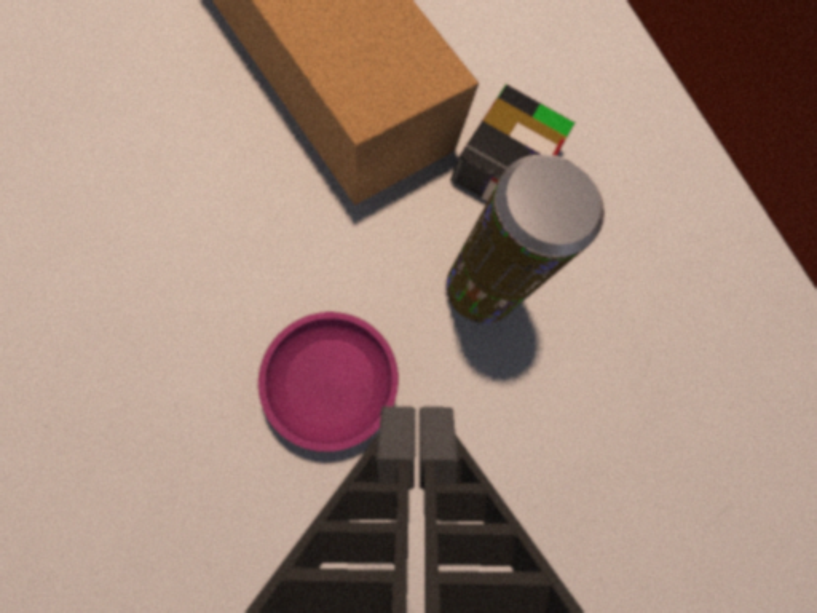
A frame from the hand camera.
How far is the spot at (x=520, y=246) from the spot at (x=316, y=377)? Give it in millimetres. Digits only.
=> 165
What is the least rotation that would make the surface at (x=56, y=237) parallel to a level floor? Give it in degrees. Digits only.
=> 0
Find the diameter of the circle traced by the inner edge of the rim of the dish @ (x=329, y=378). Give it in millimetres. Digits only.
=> 78
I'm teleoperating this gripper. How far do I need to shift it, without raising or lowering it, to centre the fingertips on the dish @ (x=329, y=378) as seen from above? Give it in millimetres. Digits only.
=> 47
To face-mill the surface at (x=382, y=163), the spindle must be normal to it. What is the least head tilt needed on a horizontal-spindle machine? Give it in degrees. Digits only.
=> 0
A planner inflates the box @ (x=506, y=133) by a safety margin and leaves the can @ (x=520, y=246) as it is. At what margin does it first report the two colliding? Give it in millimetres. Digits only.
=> 39
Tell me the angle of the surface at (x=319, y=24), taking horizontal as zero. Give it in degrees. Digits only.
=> 0
